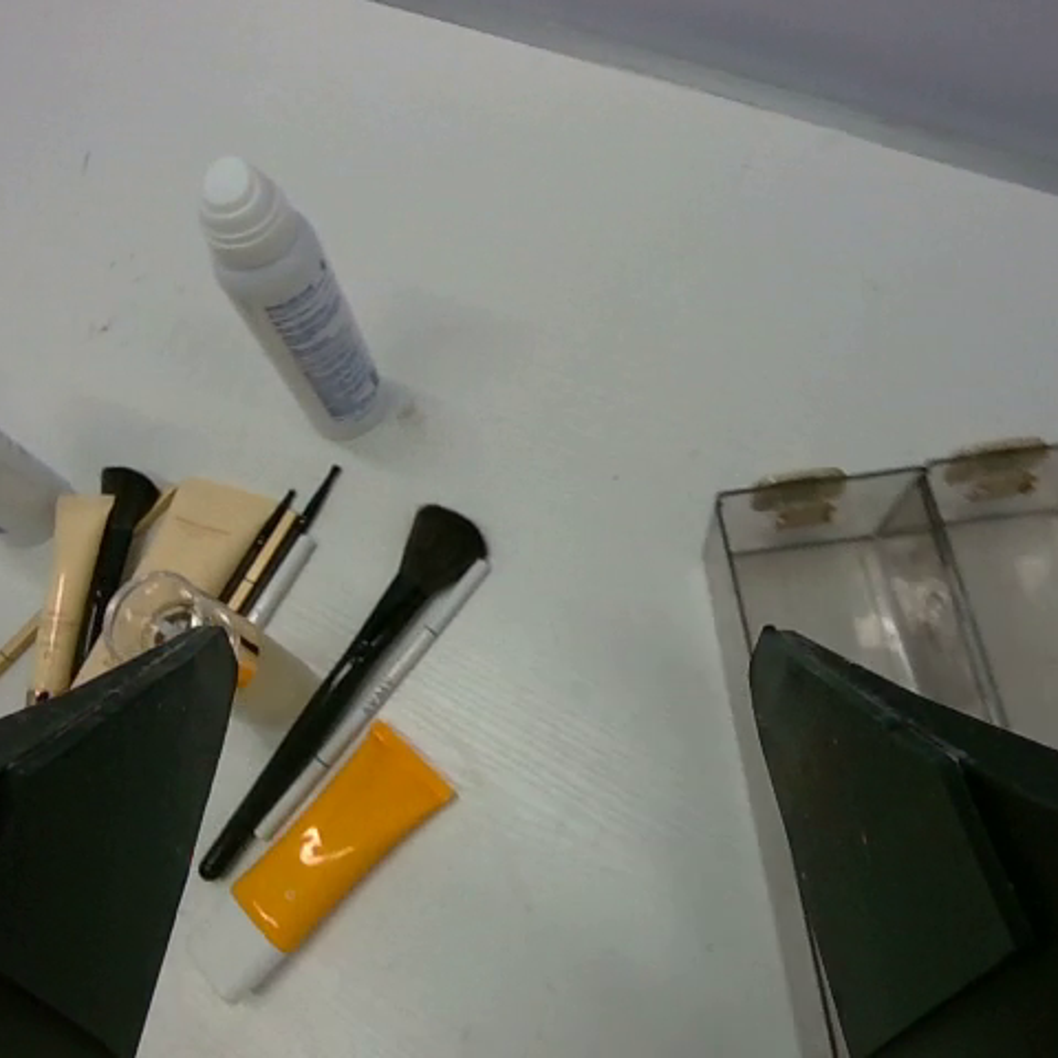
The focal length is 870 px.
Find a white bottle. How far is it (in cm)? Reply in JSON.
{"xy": [292, 298], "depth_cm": 33.8}
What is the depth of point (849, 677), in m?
0.113
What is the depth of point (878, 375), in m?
0.413
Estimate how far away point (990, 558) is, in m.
0.371
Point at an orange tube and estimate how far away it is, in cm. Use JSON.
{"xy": [342, 827], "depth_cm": 35.1}
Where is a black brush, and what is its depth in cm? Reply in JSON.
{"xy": [351, 664], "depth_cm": 38.4}
